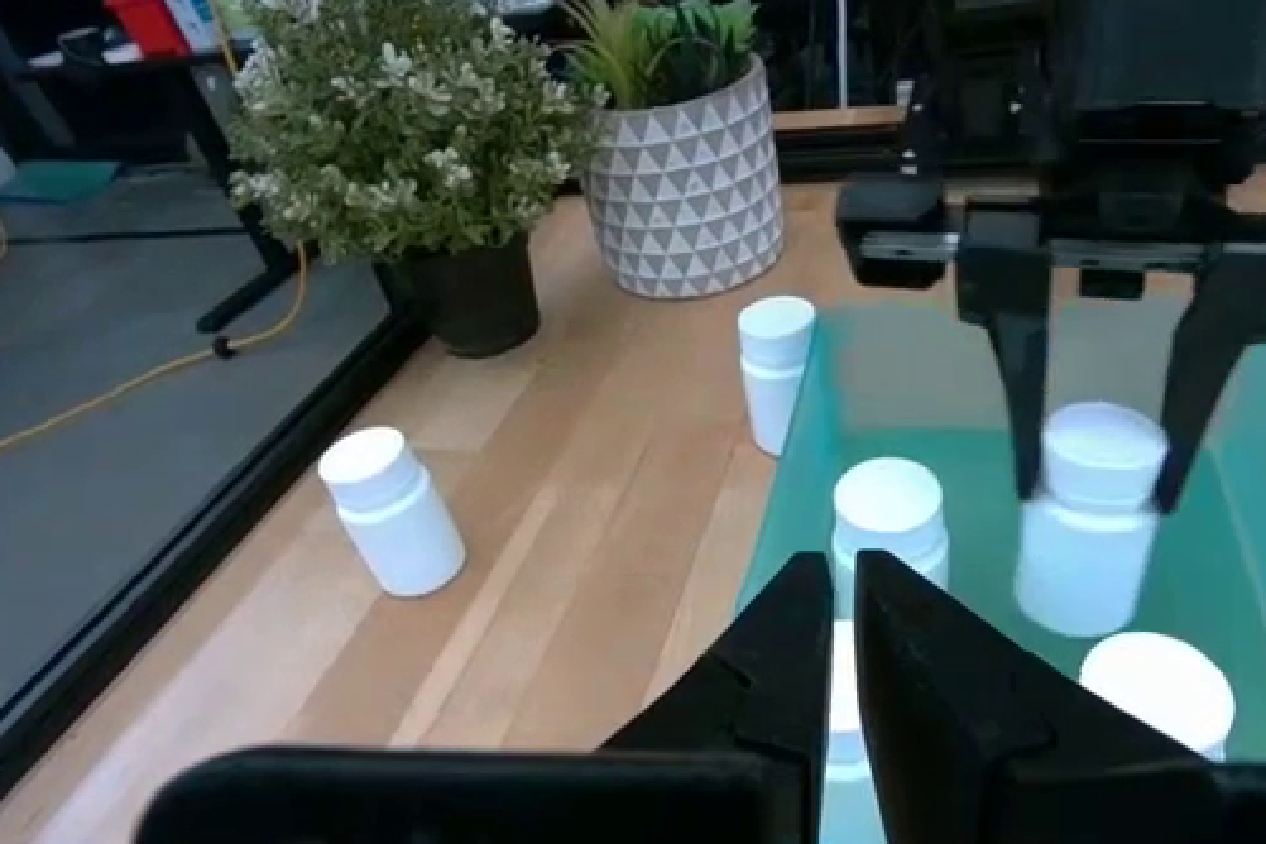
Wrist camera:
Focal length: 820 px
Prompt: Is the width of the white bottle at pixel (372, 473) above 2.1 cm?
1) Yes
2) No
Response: 1) Yes

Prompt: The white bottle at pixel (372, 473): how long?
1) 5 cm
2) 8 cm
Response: 2) 8 cm

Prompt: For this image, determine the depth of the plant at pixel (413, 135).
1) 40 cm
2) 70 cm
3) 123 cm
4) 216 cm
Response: 1) 40 cm

